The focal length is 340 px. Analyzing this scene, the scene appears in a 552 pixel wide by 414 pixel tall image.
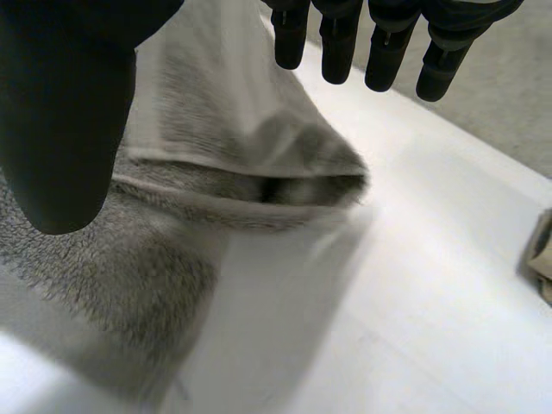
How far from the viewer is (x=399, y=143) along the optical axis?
1.336ft

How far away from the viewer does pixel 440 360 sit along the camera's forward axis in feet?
0.590

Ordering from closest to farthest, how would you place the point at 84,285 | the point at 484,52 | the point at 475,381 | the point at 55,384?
the point at 55,384
the point at 84,285
the point at 475,381
the point at 484,52

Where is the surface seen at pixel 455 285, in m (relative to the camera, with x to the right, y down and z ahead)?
(0.127, 0.056, 0.235)

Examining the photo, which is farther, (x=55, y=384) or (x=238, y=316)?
(x=238, y=316)

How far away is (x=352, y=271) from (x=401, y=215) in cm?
9.7

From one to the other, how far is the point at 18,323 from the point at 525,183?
590 mm

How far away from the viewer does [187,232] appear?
0.600 feet

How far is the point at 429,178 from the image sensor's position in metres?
0.360

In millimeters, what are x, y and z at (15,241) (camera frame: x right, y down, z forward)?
(-112, 16, 146)

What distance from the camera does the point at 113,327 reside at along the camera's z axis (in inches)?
5.23

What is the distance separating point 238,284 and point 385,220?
14.4cm

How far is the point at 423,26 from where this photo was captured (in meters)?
0.568

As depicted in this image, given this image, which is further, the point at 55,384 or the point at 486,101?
the point at 486,101

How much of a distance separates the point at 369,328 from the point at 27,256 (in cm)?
16.5

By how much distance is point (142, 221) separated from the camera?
0.179m

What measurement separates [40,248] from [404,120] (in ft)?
1.561

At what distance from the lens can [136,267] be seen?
156 millimetres

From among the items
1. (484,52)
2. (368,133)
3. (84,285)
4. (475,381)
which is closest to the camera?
(84,285)

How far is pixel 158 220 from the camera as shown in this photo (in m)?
0.183

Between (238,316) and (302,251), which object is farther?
(302,251)

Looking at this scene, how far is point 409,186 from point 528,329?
147mm

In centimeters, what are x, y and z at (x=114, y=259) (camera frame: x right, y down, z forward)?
(-7.3, 2.5, 15.5)
